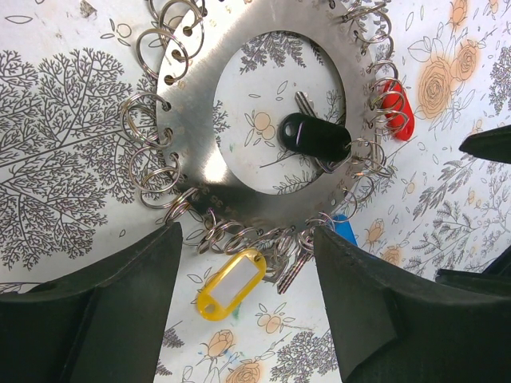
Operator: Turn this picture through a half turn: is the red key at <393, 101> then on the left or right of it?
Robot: left
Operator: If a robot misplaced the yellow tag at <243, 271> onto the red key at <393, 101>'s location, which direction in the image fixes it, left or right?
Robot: left
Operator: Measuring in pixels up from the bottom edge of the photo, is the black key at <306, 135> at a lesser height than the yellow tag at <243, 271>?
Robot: no
